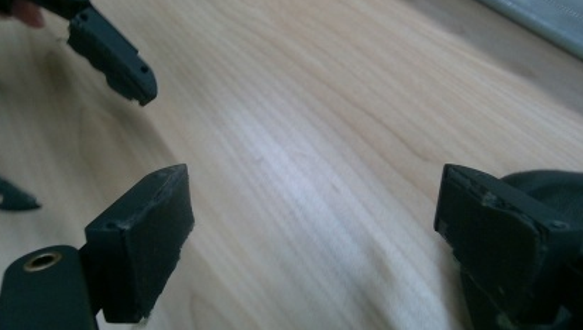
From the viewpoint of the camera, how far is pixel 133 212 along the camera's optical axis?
6.7cm

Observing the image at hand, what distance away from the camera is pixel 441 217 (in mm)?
93

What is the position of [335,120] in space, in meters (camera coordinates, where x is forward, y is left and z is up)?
(0.171, -0.024, 0.025)

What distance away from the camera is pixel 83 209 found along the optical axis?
14.9cm

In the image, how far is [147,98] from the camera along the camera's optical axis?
5.44 inches

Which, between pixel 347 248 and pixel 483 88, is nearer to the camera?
pixel 347 248

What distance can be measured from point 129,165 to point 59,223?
0.134 ft

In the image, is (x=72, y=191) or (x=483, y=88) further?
(x=483, y=88)

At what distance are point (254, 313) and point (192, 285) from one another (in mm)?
30

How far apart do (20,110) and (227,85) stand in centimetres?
12.3

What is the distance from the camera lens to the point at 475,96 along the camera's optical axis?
0.178m

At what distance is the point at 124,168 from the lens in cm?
15.9

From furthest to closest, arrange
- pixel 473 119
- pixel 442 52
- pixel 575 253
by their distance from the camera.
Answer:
1. pixel 442 52
2. pixel 473 119
3. pixel 575 253

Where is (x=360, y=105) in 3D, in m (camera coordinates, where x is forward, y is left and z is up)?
(0.176, -0.039, 0.034)

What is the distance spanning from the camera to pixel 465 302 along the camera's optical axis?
128mm

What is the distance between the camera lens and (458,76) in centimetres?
18.5

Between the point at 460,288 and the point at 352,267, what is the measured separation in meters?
0.046
